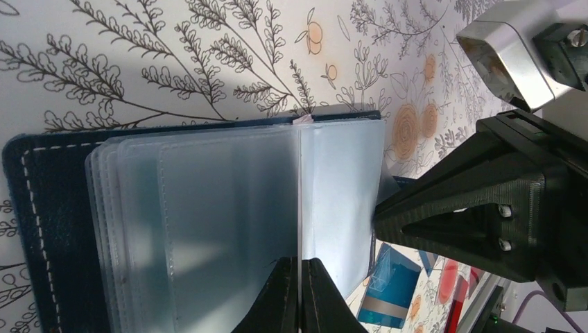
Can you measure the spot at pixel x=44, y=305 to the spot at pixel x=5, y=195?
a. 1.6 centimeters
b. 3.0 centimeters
b.

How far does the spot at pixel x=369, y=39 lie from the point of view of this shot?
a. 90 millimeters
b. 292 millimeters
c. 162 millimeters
c.

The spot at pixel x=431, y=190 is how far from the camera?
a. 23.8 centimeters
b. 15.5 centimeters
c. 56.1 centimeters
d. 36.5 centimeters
b.

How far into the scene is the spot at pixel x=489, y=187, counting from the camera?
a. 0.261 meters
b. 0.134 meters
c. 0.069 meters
b.

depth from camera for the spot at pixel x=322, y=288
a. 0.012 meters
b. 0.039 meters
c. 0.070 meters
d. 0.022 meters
c.

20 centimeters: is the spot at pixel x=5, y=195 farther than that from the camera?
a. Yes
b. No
b.

